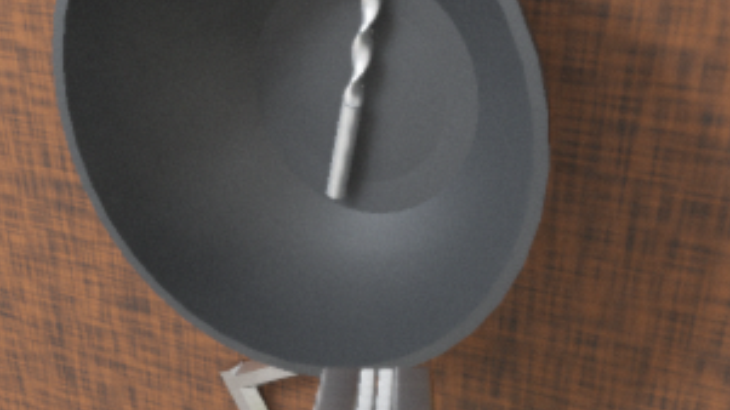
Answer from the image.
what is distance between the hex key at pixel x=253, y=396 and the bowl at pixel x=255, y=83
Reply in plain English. approx 10.1 cm
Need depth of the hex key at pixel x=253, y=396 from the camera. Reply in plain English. Its depth is about 25.7 cm.
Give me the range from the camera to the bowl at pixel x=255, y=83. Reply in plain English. The bowl at pixel x=255, y=83 sits about 21.9 cm away.
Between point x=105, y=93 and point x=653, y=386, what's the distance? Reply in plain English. Estimated: 15.7 cm.
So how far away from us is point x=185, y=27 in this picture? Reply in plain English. Depth: 20.8 cm.
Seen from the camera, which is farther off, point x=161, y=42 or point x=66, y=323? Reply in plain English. Looks like point x=66, y=323.
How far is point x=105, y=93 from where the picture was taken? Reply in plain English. Its depth is about 20.4 cm.
